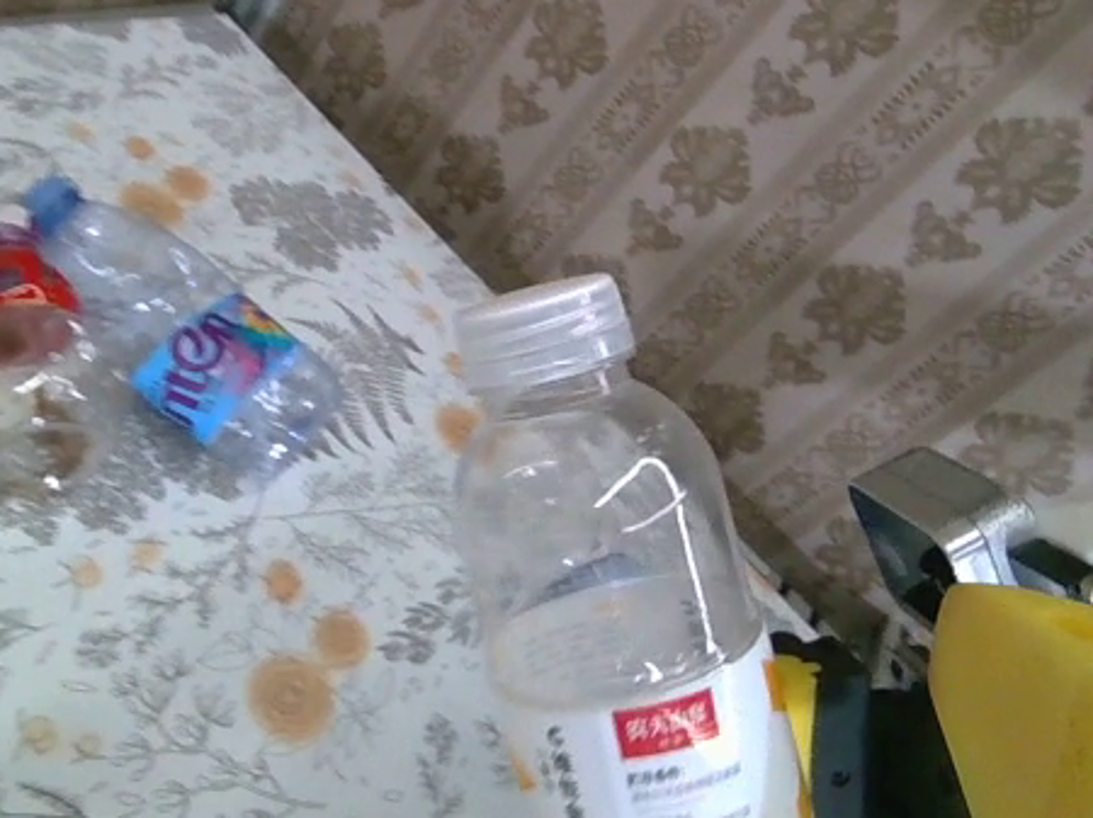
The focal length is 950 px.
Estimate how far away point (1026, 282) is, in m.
0.590
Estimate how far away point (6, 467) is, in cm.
41.4
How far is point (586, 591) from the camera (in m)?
0.200
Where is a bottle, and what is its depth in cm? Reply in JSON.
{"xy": [630, 659], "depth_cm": 19.6}
